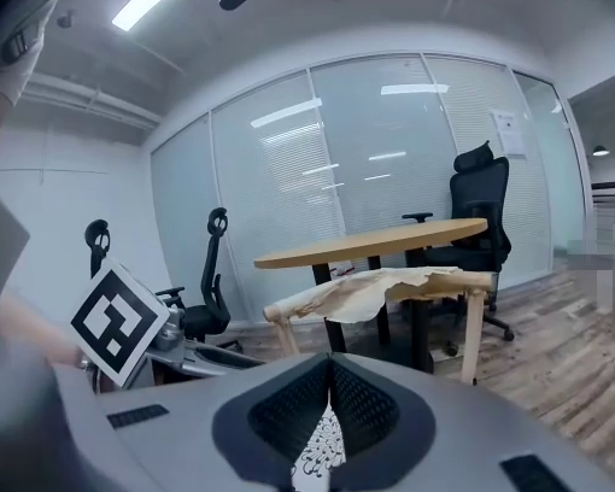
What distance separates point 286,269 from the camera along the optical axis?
63.56 inches

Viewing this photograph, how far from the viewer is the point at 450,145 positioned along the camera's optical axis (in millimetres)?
1142

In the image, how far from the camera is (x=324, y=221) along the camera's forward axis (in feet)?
4.892

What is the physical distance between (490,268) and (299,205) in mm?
1399

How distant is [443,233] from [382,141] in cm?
132.2

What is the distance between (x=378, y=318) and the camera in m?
1.025

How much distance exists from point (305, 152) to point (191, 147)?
4.452ft

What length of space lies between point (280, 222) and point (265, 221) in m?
0.141

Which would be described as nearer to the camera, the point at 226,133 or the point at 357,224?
the point at 357,224

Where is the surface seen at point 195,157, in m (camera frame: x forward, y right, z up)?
(1.786, -1.217, 0.970)

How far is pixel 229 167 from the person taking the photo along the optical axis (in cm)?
168.7

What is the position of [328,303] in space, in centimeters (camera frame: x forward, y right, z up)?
(31.3, 3.7, -10.3)

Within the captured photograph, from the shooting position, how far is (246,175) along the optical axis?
164.4 cm

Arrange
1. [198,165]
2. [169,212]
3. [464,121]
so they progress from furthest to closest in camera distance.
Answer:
[169,212]
[198,165]
[464,121]

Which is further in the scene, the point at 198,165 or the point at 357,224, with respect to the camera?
the point at 198,165

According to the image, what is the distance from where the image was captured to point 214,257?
3.620ft

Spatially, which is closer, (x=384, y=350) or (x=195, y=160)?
(x=384, y=350)

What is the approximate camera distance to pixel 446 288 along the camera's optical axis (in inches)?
9.37

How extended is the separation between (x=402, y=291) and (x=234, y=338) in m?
1.772

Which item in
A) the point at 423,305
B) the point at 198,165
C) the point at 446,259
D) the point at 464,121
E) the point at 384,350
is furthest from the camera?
the point at 198,165

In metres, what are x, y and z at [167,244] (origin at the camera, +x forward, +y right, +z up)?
(2.020, -1.742, 0.059)

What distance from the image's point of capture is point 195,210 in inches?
72.25

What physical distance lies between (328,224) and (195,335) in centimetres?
128.1
